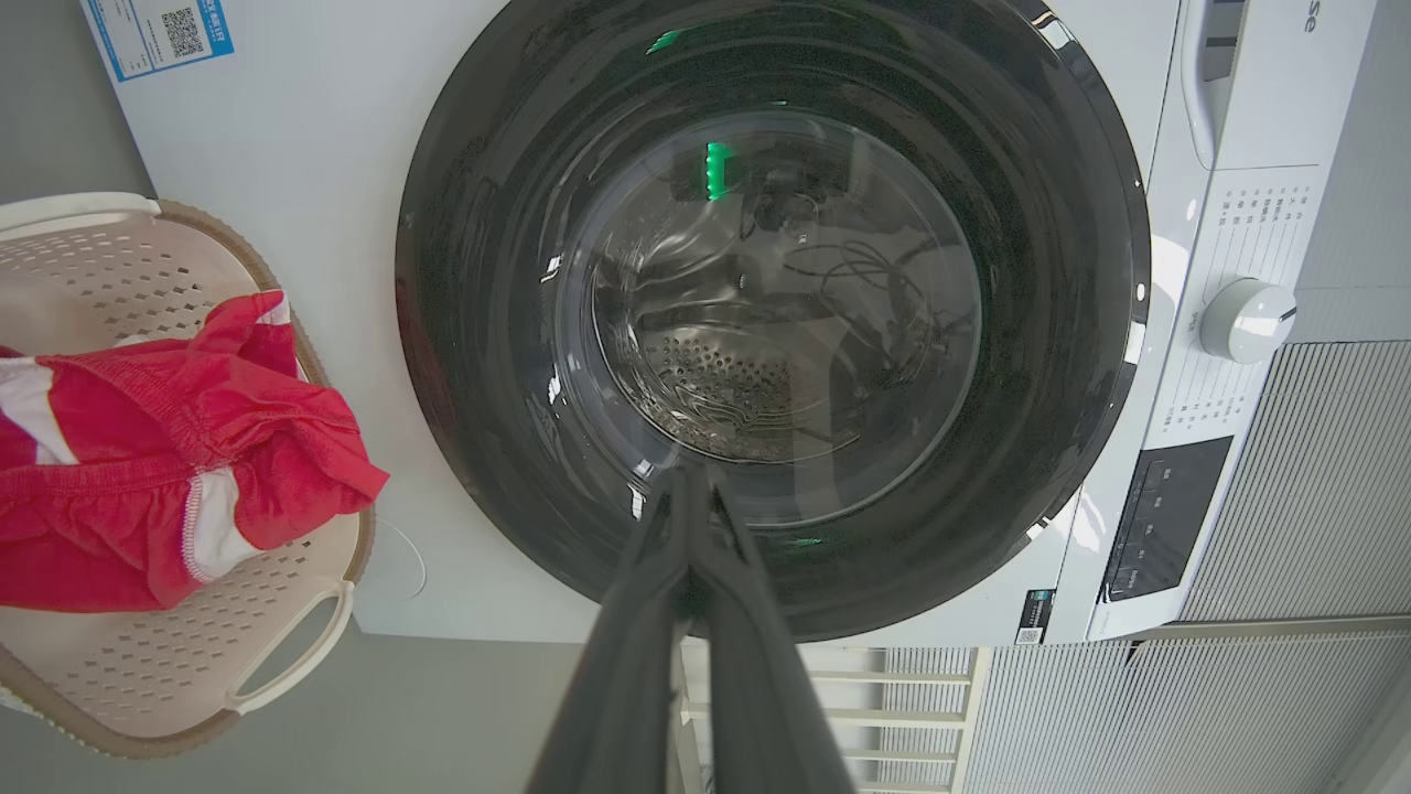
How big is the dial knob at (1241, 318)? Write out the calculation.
True span ≈ 5.0 cm
Opposite edges: (1206, 307), (1288, 333)
Span in the image = sqrt((1288 - 1206)^2 + (333 - 307)^2) = 86 px
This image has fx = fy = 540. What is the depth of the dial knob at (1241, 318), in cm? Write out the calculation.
Depth = focal length * true span / span in the image = 540 * 5.0 / 86 = 31.4 cm
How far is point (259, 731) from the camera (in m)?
0.44
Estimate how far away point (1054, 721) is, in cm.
154.0
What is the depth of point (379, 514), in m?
0.46
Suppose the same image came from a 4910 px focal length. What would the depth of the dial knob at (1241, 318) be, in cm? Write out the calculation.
Depth = focal length * true span / span in the image = 4910 * 5.0 / 86 = 285.5 cm
